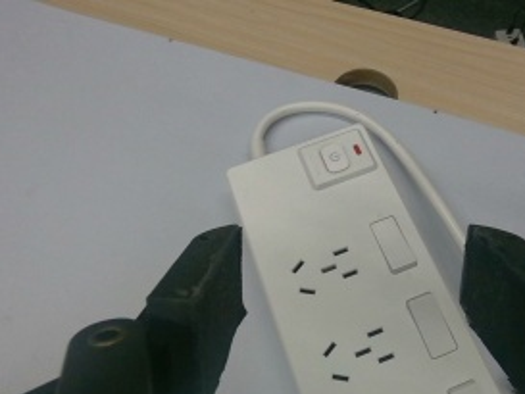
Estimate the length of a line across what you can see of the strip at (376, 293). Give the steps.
Actual size ~ 8.4 cm
Opposite edges: (277, 327), (440, 273)
Size in pixels = sqrt((440 - 277)**2 + (327 - 273)**2) = 172 px
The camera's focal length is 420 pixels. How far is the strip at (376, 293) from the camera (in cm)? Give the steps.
Depth = focal length * actual size / size in pixels = 420 * 8.4 / 172 = 20.5 cm
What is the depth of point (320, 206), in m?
0.224
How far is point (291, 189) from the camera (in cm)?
22.9
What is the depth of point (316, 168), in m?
0.232
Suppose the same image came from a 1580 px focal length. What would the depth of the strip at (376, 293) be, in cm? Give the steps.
Depth = focal length * actual size / size in pixels = 1580 * 8.4 / 172 = 77.2 cm
